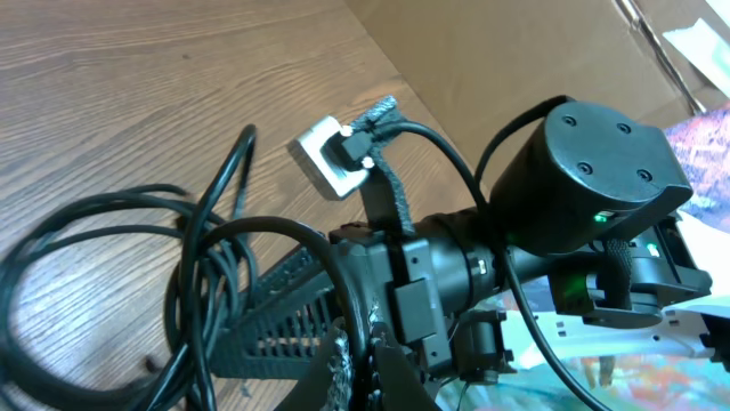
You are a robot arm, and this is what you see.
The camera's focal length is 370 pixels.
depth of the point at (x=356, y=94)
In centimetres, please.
Around 78 centimetres.
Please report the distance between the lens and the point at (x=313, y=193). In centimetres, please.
Close to 59 centimetres.
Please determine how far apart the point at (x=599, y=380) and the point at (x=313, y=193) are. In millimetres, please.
1157 millimetres
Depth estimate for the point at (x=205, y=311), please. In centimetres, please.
Its depth is about 16 centimetres.
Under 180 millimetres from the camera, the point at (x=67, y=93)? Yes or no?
no
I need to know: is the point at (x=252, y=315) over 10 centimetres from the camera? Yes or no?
yes
